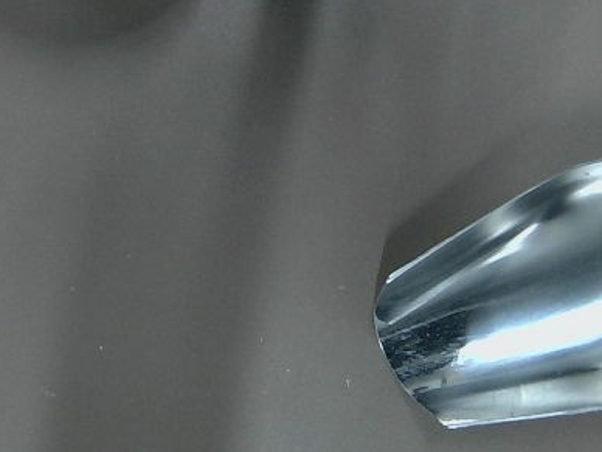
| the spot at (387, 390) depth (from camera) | 13.2 inches. |
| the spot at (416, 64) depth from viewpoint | 13.1 inches. |
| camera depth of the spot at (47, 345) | 13.0 inches. |
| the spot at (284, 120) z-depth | 13.1 inches. |
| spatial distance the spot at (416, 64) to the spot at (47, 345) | 8.5 inches. |
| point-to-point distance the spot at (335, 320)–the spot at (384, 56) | 4.9 inches. |
